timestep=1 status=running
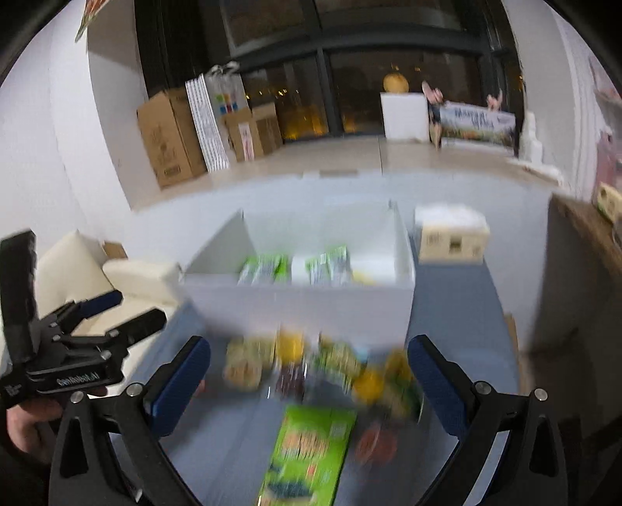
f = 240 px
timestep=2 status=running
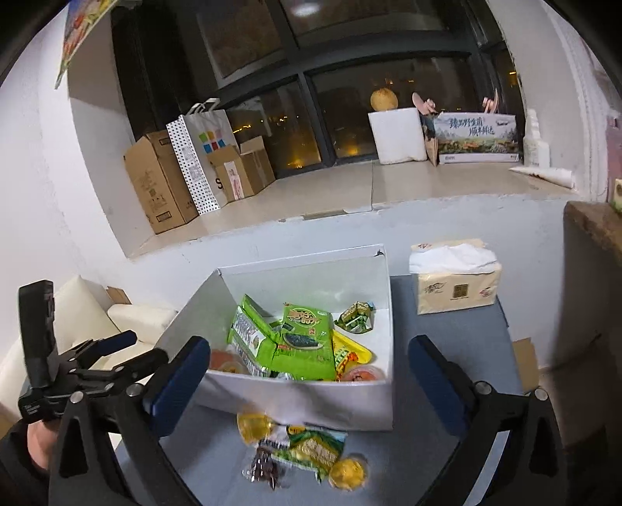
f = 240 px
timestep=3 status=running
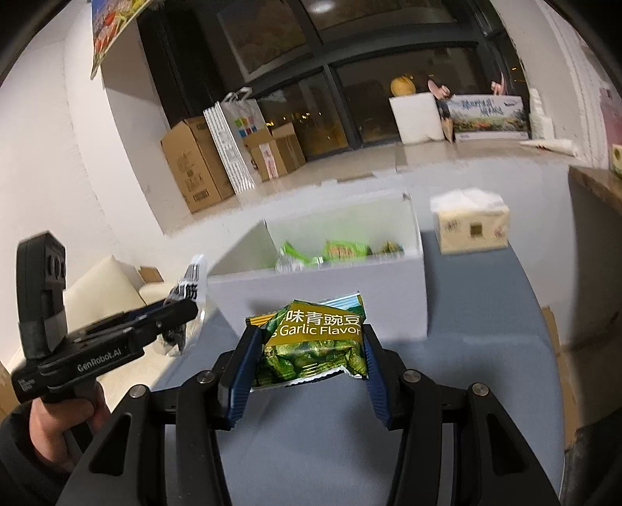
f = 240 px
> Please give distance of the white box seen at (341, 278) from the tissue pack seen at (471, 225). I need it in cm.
25.8 cm.
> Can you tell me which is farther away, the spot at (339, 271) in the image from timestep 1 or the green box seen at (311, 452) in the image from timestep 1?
The spot at (339, 271) in the image from timestep 1.
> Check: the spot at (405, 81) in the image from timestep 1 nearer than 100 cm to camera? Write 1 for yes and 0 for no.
1
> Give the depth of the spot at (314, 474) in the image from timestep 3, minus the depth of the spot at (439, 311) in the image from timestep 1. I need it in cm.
-14.7 cm.
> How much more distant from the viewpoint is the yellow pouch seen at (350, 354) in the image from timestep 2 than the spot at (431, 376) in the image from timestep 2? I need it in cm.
20.4 cm.
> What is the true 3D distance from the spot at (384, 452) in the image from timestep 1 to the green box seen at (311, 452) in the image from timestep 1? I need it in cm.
7.0 cm.
